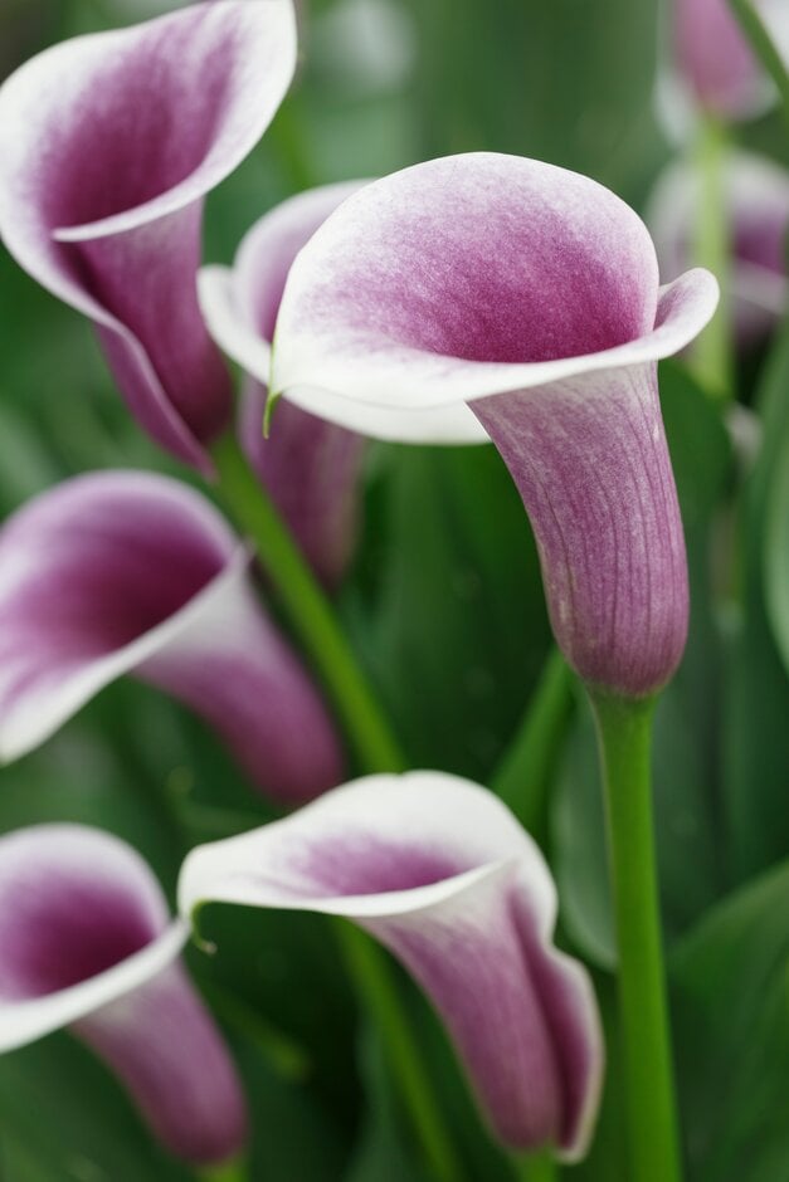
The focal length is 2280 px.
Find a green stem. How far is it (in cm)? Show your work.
Position in the image: (307, 609)
Edge pixels: (219, 440), (390, 770)
Apparent size = sqrt((390 - 219)^2 + (770 - 440)^2) = 372 px
True size: about 7.0 cm
Distance from the camera = focal length * true size / apparent size = 2280 * 7.0 / 372 = 42.9 cm
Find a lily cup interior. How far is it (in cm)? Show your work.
Position in the image: (488, 264)
Edge pixels: (315, 269), (657, 269)
Apparent size = 657 - 315 = 342 px
True size: about 5.1 cm
Distance from the camera = focal length * true size / apparent size = 2280 * 5.1 / 342 = 34.0 cm
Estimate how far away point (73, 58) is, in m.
0.406
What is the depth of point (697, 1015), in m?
0.450
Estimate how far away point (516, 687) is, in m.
0.517
